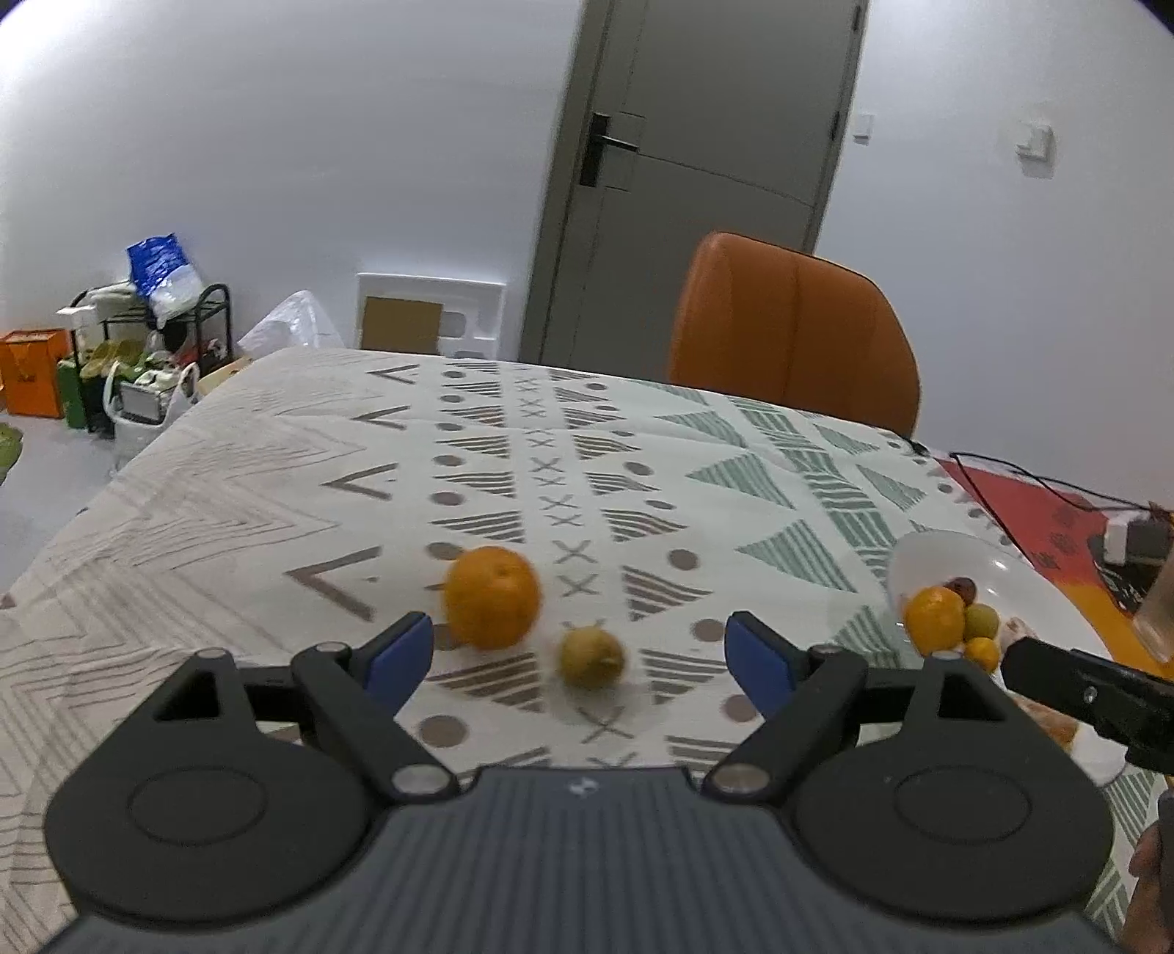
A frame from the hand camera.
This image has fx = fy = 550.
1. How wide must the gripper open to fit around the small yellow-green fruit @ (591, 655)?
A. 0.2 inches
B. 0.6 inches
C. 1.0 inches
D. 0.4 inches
C. 1.0 inches
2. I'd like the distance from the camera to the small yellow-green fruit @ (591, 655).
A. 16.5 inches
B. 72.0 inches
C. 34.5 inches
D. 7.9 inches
D. 7.9 inches
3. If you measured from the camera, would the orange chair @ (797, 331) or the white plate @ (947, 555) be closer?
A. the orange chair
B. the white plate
B. the white plate
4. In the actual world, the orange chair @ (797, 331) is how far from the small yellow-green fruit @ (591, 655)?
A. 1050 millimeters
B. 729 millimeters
B. 729 millimeters
